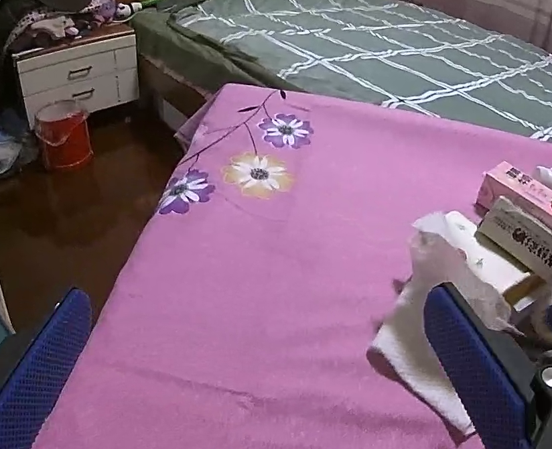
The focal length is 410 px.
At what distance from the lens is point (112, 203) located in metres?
1.521

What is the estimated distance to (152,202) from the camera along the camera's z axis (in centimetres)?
154.5

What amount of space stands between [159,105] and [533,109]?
158.1cm

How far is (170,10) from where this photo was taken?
173.0cm

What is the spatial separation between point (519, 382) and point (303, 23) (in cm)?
188.7

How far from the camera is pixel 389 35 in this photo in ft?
5.528

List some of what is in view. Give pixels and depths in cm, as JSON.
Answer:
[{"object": "green checked bed", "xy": [390, 51], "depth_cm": 145.6}, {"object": "pink flowered cloth", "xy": [256, 326], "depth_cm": 28.7}, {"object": "nightstand", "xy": [79, 75], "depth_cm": 164.4}, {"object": "red bucket", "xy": [63, 139], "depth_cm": 154.9}]

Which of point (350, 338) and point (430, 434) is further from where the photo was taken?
point (350, 338)

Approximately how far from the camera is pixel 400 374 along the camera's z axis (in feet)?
0.848

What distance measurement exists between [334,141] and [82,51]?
1597 millimetres

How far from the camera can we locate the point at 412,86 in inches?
45.91

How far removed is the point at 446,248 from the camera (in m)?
0.294

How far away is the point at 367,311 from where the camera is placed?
0.303m

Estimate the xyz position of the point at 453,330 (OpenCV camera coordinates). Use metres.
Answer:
(0.045, 0.028, 0.097)

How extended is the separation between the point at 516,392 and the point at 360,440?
7.25 inches

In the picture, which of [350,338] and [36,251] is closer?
[350,338]

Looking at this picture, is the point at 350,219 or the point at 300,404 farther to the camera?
the point at 350,219

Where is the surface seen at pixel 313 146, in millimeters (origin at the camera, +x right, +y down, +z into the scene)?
(43, -90, 471)
